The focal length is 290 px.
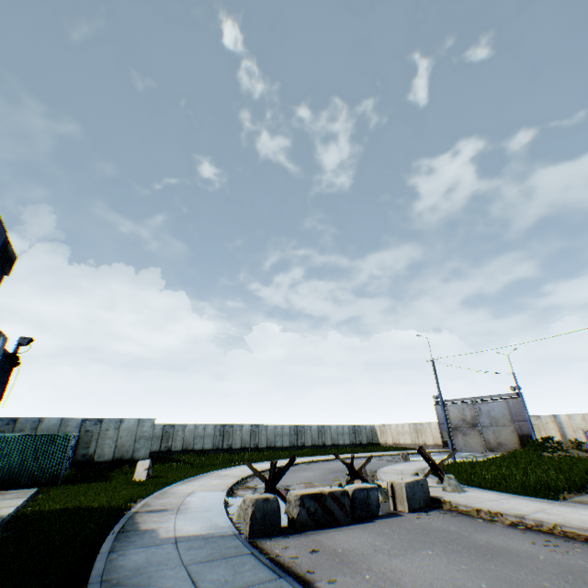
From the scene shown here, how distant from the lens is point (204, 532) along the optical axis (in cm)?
734

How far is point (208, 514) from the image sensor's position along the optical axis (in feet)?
29.6

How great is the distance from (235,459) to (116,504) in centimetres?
1803

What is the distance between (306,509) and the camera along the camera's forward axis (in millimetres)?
8281

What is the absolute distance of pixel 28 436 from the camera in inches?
592

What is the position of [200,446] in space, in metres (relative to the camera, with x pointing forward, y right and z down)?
(35.53, -11.27, 18.38)

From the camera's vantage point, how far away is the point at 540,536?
7359 millimetres

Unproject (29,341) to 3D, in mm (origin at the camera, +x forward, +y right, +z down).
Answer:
(10766, -9672, 1733)

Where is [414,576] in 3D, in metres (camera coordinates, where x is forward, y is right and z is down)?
(5.40, 2.22, 5.19)

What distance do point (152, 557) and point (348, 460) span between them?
84.1 feet

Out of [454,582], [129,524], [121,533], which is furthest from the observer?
[129,524]

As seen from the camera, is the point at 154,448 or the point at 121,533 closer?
the point at 121,533

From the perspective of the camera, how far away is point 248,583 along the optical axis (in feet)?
15.7

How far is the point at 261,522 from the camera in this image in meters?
7.73

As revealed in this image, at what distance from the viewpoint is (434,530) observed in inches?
310

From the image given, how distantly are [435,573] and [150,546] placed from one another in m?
5.89

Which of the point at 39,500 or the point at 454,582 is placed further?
the point at 39,500

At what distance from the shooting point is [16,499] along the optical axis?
456 inches

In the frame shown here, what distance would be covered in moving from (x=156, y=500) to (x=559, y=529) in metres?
12.6

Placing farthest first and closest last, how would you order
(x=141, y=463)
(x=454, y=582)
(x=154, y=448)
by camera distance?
1. (x=154, y=448)
2. (x=141, y=463)
3. (x=454, y=582)

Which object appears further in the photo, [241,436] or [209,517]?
[241,436]

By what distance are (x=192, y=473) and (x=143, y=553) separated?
13.5 meters

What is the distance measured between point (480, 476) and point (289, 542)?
11.3 meters
